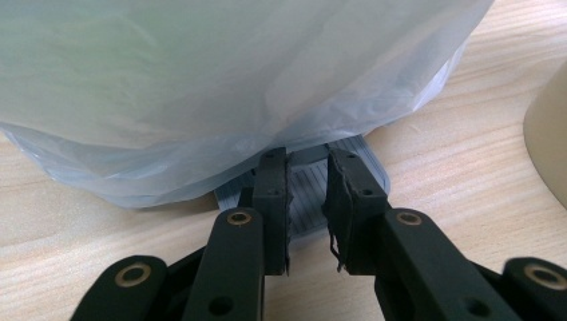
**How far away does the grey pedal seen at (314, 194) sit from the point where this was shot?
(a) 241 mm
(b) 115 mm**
b

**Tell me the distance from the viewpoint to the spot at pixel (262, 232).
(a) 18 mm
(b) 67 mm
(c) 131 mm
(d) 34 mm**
b

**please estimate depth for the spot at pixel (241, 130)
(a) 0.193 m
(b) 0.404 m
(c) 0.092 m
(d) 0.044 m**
c

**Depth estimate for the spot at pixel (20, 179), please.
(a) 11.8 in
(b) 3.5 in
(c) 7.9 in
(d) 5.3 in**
d

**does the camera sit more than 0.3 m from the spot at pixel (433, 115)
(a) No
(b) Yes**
a

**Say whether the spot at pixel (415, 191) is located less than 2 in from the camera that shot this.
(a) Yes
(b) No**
b

